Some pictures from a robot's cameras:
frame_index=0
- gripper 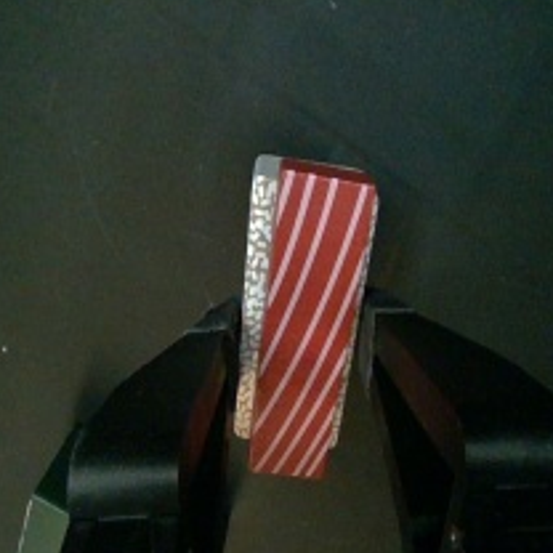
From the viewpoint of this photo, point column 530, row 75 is 12.8 cm away.
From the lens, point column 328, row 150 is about 13.9 cm away.
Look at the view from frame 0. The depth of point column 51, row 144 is 14.8 cm.
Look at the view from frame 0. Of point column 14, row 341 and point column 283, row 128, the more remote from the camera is point column 14, row 341.
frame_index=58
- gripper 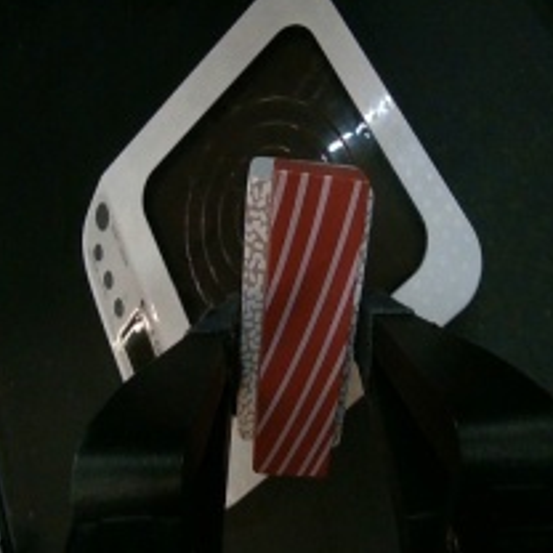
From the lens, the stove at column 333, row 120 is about 20.6 cm away.
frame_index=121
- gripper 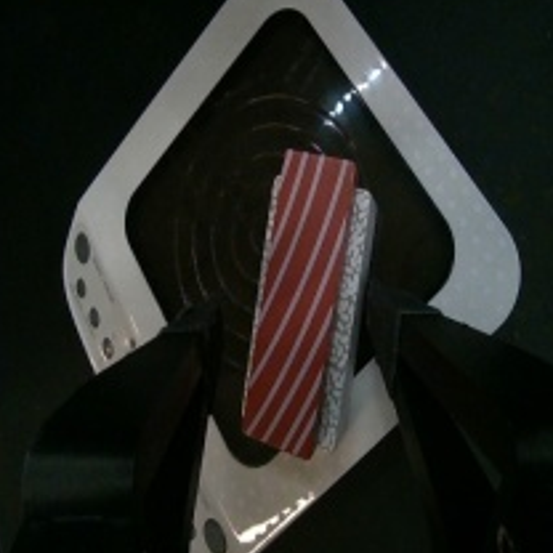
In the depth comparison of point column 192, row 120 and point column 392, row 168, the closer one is point column 392, row 168.
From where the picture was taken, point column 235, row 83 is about 19.3 cm away.
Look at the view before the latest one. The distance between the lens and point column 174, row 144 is 22.9 cm.
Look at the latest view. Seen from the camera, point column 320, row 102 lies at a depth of 18.2 cm.
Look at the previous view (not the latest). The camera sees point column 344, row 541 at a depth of 20.9 cm.
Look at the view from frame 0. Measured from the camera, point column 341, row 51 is 13.0 cm away.
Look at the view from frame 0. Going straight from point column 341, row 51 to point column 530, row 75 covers 5.9 cm.
